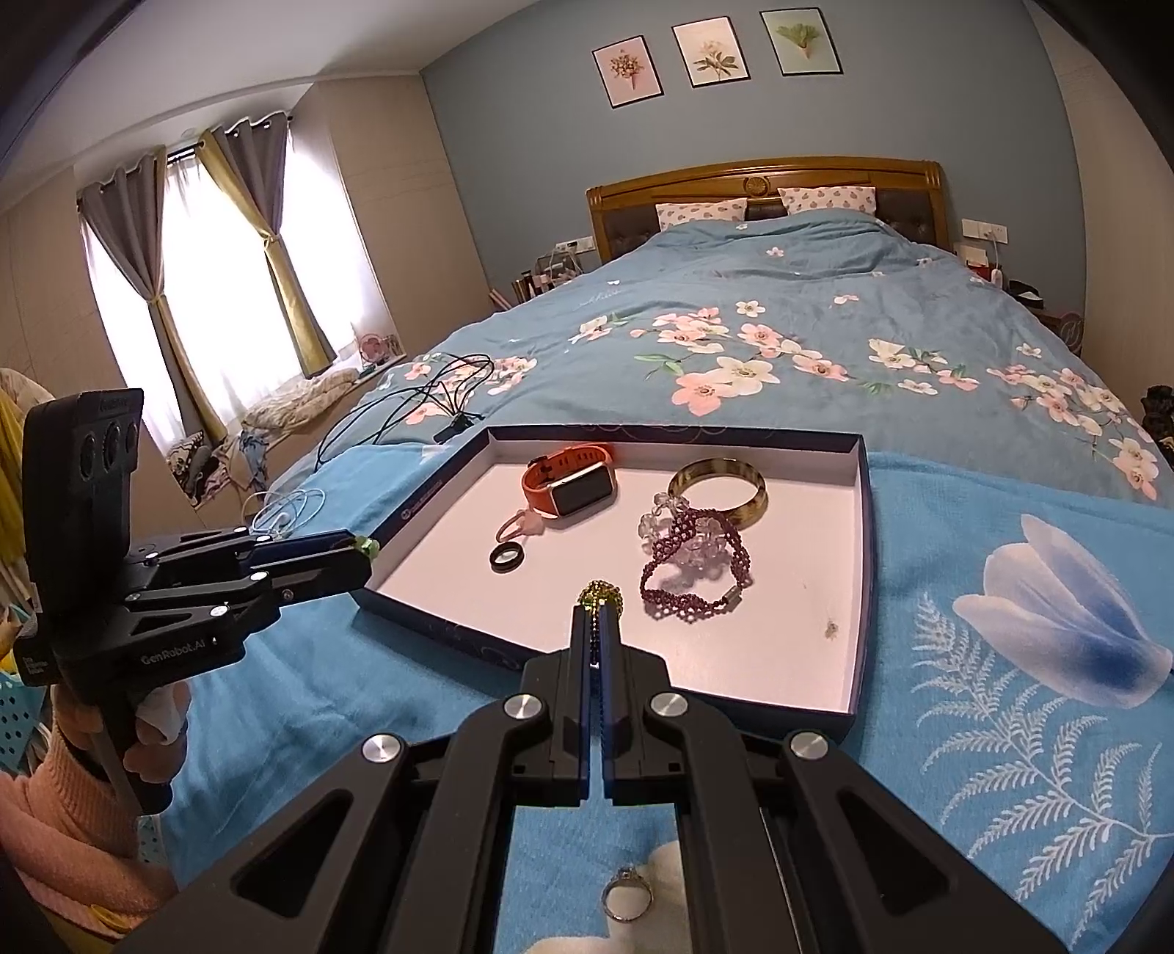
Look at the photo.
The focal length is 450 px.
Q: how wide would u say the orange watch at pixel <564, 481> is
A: approximately 0.062 m
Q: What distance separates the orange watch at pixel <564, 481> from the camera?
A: approximately 0.289 m
